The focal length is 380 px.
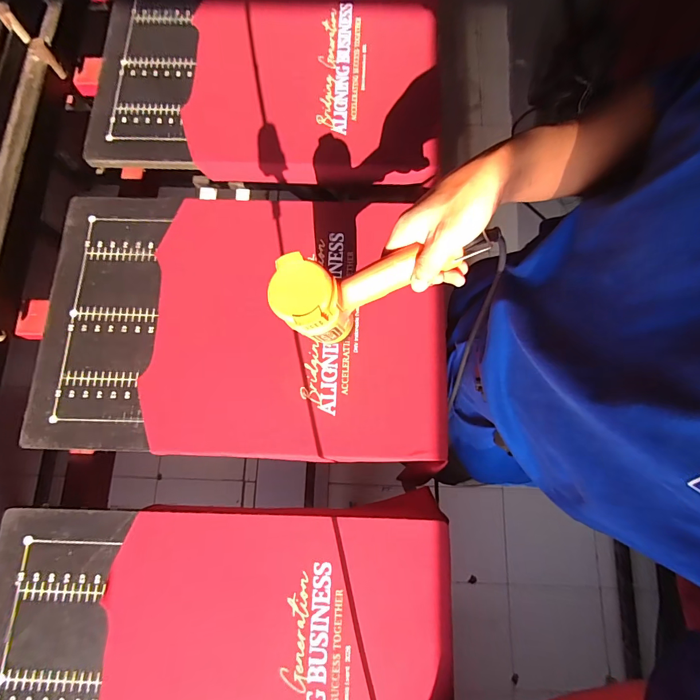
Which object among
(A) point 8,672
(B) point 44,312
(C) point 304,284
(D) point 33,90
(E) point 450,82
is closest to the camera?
(C) point 304,284

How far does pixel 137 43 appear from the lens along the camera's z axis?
731 millimetres

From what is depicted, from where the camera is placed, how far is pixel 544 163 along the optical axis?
343 mm

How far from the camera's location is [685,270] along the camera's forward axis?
22.5cm

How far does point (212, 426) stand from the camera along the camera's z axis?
1.766 ft

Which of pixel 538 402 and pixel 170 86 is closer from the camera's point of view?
pixel 538 402

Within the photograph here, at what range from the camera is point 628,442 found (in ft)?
0.81

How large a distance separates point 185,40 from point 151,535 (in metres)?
0.86

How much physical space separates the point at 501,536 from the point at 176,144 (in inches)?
57.69

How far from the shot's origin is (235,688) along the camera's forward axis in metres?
0.44

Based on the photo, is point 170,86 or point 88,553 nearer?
point 88,553

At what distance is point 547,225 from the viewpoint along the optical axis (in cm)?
43.1

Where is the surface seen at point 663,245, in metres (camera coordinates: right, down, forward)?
(0.195, -0.064, 0.241)

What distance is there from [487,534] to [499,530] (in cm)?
4.4

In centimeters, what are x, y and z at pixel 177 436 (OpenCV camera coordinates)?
(-24.4, 12.4, 52.7)

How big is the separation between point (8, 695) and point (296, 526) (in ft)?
1.32

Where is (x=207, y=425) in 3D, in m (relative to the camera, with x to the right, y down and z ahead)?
(-0.206, 0.111, 0.538)

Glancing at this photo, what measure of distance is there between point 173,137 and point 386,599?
2.643 feet

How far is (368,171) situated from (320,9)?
0.35 meters

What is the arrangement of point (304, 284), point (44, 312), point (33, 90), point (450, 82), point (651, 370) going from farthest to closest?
point (450, 82) → point (33, 90) → point (44, 312) → point (304, 284) → point (651, 370)

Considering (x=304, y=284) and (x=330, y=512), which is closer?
(x=304, y=284)

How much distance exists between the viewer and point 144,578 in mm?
477

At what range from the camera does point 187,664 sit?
45.5 centimetres
